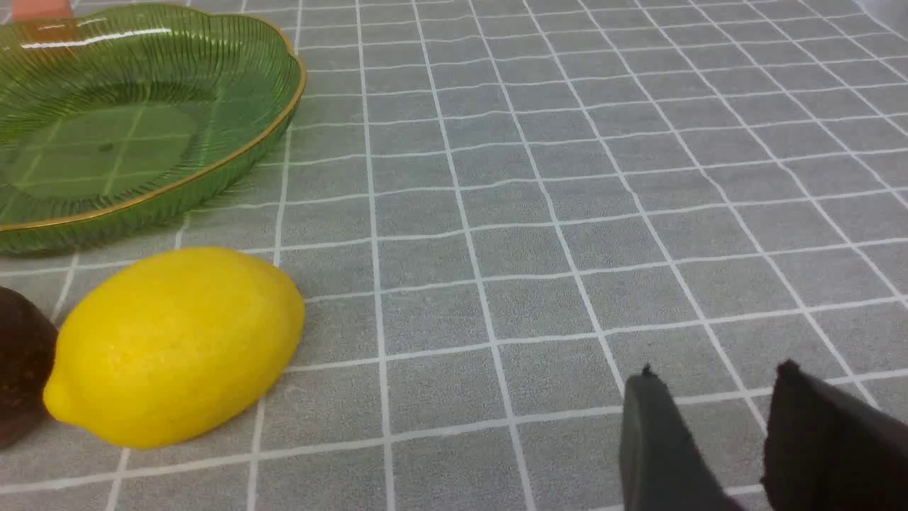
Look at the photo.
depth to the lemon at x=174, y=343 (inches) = 8
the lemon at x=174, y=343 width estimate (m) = 0.07
